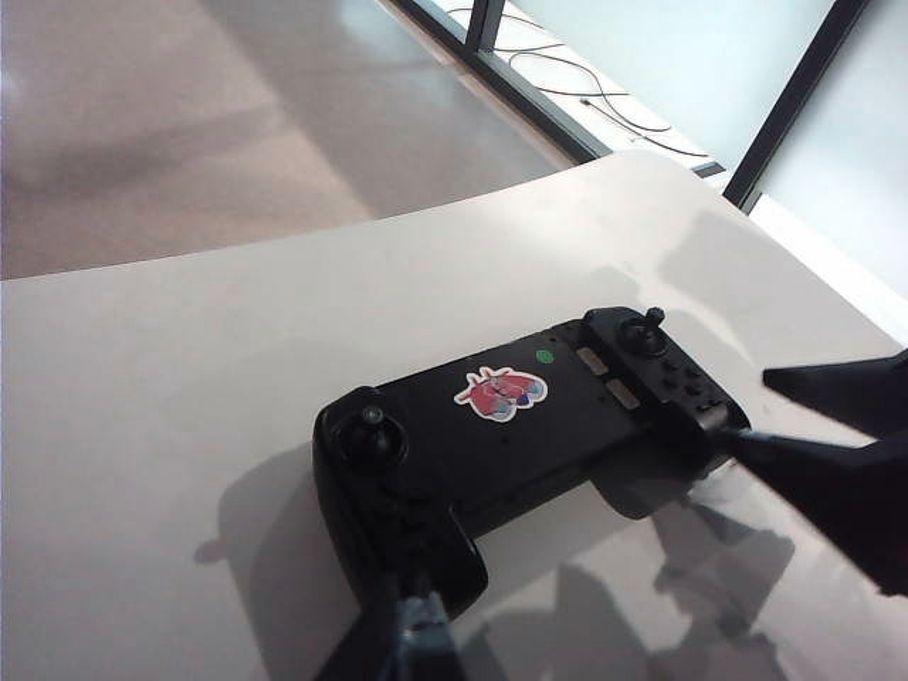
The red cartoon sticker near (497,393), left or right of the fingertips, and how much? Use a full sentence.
Compared with the fingertips, the red cartoon sticker near (497,393) sits off to the side by 0.9 in right.
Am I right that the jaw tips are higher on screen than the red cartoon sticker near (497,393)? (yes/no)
No.
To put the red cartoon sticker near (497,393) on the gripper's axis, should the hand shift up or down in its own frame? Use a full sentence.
To aim directly at the red cartoon sticker near (497,393), the end effector must shift, in its own frame, down.
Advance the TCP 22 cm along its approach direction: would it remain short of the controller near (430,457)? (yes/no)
No
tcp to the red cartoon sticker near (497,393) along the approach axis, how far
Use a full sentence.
The approach-axis offset between the TCP and the red cartoon sticker near (497,393) is 8.4 in.
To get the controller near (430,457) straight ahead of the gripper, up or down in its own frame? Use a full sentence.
For pointing at the controller near (430,457), the required vertical shift in gripper coordinates is down.
